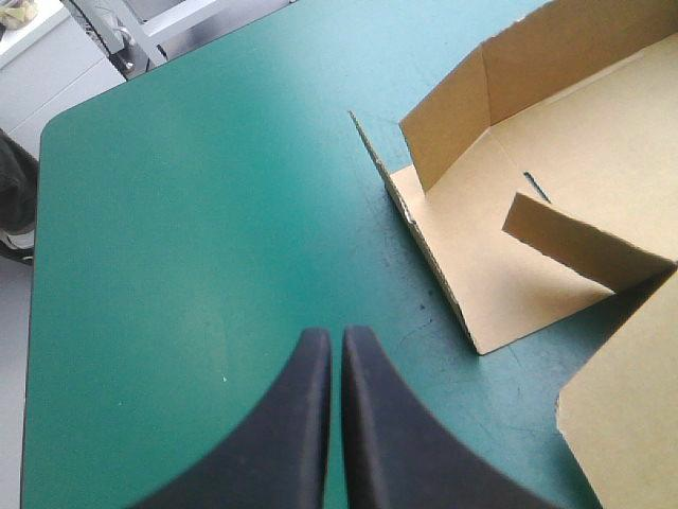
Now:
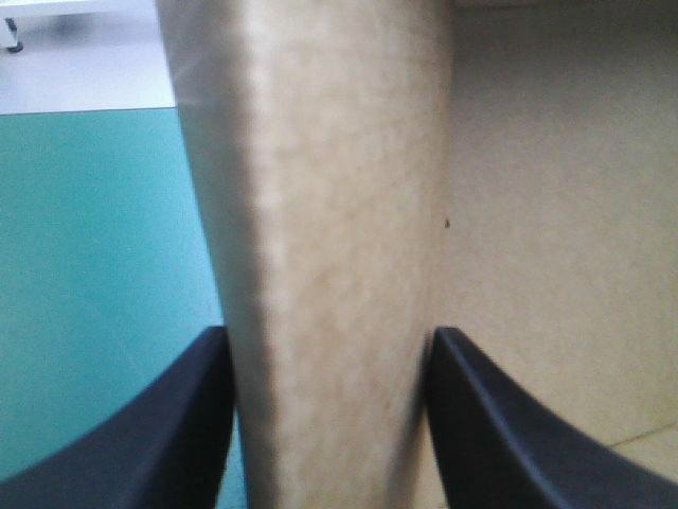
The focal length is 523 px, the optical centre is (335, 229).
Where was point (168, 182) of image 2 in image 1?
[403, 24]
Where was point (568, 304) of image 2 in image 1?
out of view
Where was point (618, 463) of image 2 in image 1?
on the gripper
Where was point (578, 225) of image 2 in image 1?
out of view
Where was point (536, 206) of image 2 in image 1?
out of view
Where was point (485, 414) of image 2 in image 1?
on the gripper
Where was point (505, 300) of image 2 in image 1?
out of view
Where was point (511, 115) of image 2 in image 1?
out of view
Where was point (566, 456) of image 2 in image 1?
on the gripper
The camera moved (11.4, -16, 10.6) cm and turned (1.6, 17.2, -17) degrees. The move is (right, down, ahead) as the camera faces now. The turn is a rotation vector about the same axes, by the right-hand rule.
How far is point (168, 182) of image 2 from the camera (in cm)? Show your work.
In image 1: (403, 24)
Lens distortion: small
With the camera's turn undone = (403, 24) rotated by (-1.6, -17.2, 17) degrees = (301, 48)
Parallax in y = 48 - 182 = -134 px
Pixels from centre = 48 - 229 = -181 px
Depth = (focal length * move down - pixels from centre * move ahead) / parallax = (523 * (-16) - (-181) * 10.6) / (-134) = (-8368 - (-1918.6)) / (-134) = -6449.4 / (-134) = 48.1 cm
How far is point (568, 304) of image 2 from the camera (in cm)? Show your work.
In image 1: out of view, so can't triangulate
Depth ≈ 18.6 cm
